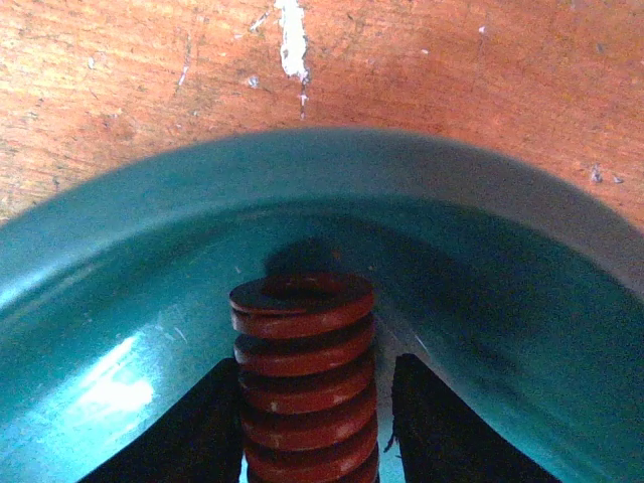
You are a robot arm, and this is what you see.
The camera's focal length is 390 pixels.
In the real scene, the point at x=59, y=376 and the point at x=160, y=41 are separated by 8.0cm, point to point.
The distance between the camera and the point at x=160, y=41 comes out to 8.7cm.
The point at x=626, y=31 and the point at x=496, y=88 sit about 4.0cm from each other.
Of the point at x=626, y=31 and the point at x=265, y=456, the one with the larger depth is the point at x=626, y=31.
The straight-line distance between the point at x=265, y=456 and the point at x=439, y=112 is 8.8cm.
